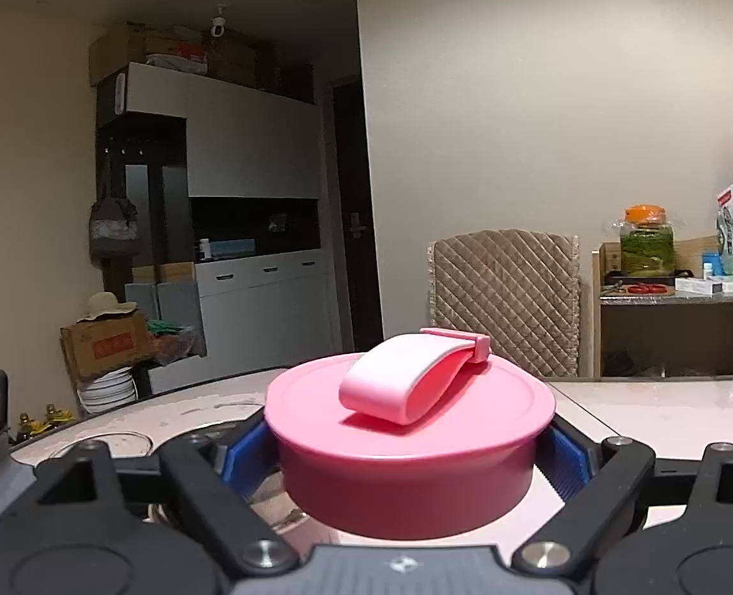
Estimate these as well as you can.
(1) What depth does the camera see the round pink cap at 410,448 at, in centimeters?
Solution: 10.5 cm.
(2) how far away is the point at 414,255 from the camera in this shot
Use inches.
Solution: 60.7 in.
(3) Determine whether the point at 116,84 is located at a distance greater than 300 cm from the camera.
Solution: No.
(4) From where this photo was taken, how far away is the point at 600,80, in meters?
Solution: 1.151 m.
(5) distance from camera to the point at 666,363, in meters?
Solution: 1.060 m.
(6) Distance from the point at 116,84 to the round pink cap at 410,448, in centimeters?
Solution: 259.1 cm.
